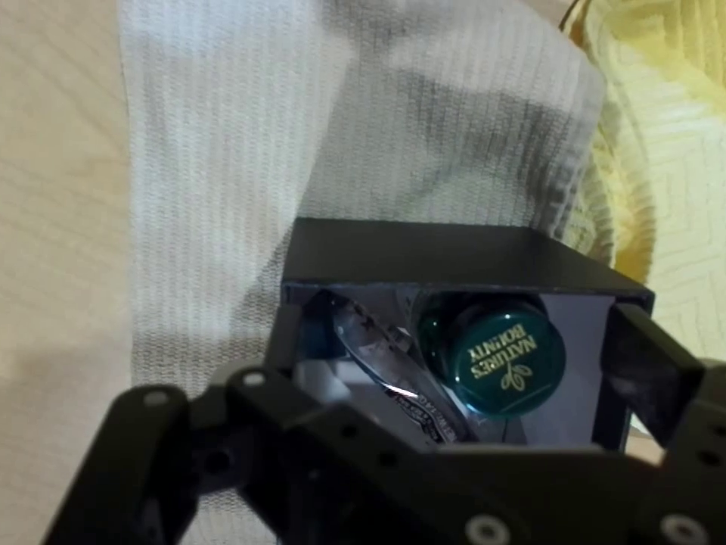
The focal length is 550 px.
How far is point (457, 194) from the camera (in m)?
0.28
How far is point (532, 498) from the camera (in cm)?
8.6
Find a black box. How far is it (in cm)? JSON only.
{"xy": [371, 258], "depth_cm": 20.5}
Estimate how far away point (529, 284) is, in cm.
18.1
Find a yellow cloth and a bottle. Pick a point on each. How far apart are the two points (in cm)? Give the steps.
Yellow cloth: at (711, 171), depth ≈ 28.1 cm
Bottle: at (489, 339), depth ≈ 17.9 cm
Difference in the image plane ≈ 15.5 cm
Depth difference = 28.1 - 17.9 = 10.2 cm
Distance = √(difference in the image plane² + depth difference²) = √(15.5² + 10.2²) = 18.6 cm
